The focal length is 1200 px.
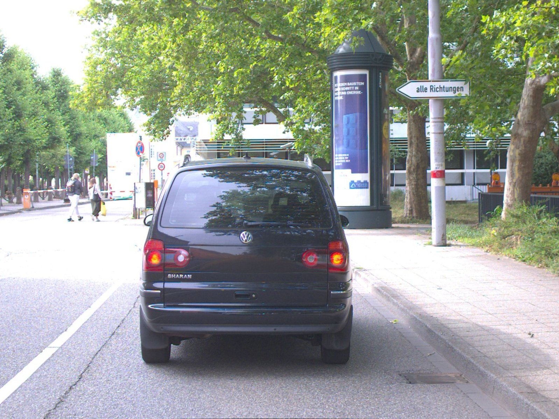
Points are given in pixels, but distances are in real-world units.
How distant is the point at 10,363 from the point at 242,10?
22764mm

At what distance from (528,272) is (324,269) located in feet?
29.0

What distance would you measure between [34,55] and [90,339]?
67.3 meters

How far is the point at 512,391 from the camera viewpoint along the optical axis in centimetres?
831

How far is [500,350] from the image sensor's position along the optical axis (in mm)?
10097

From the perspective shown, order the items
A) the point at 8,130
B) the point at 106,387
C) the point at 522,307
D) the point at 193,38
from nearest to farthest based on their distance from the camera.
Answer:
the point at 106,387
the point at 522,307
the point at 193,38
the point at 8,130

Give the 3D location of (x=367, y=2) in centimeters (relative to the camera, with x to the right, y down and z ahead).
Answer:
(172, -402, 2339)

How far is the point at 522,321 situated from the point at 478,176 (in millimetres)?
58893

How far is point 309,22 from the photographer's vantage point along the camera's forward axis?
102ft

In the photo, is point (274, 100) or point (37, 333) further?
point (274, 100)

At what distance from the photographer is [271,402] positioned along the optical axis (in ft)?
28.0

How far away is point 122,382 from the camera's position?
9281 mm

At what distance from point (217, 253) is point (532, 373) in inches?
98.5

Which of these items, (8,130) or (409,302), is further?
(8,130)

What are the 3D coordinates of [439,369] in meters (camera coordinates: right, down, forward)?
(1.33, 1.32, 9.98)

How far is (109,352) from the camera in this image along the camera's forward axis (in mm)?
10782

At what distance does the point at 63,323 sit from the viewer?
12.7 meters

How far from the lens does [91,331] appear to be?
12.1 meters

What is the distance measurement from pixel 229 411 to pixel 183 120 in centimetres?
5111

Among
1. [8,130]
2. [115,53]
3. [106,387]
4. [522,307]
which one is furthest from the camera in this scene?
[8,130]

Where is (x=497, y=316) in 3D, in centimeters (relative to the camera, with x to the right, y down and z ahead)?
(223, 109, 1231)

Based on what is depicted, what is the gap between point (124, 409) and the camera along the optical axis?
27.0 ft

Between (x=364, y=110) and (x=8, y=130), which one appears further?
(x=8, y=130)
